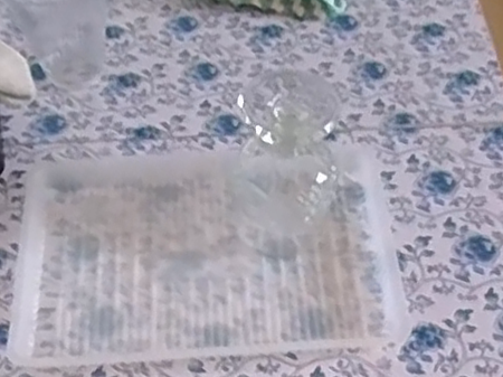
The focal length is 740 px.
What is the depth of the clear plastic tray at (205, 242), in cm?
49.4
